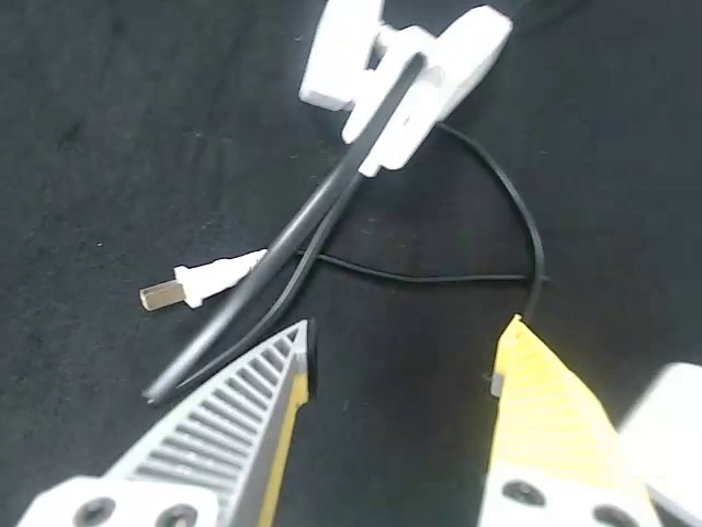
In camera coordinates, the point at (236,376) has a depth of 10.2cm.
In camera coordinates, the point at (694,179) has a depth of 25.5cm.
In camera coordinates, the point at (65,321) has a depth of 19.7cm.
In camera coordinates, the point at (486,126) has a depth of 24.3cm.
In camera coordinates, the point at (363,59) has a depth of 21.0cm.
